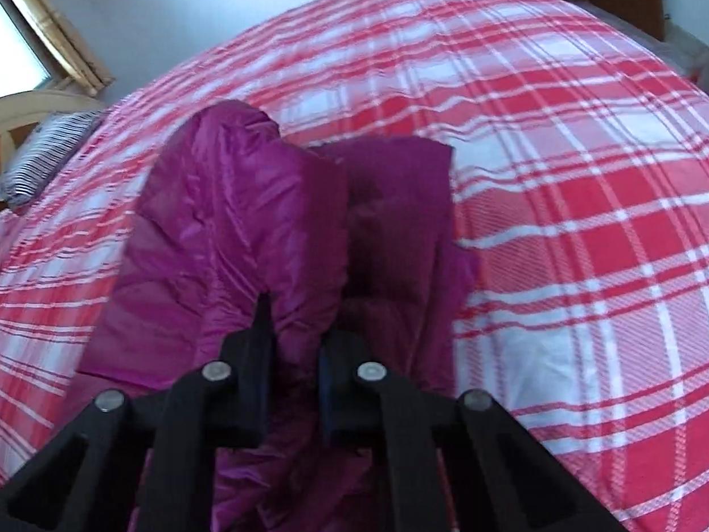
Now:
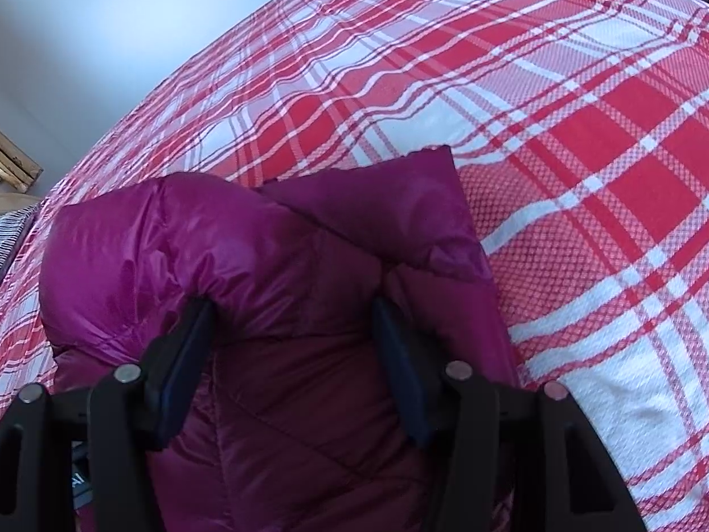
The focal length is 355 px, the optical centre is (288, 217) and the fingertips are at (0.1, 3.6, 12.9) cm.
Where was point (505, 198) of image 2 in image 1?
[511, 216]
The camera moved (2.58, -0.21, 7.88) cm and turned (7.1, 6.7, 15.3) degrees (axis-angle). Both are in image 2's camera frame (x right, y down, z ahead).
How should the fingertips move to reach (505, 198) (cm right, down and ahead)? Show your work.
Same point in image 1: (511, 216)
Lens distortion: too large to triangulate
Estimated depth: about 12.1 cm
Right of the camera: about 8.6 cm
Down from the camera: about -0.8 cm
From the fingertips = (right, down, depth) - fingertips = (8.6, -0.8, 12.1) - (0.1, 3.6, 12.9) = (8.5, -4.4, -0.8) cm
Would the fingertips close on that exact spot? no
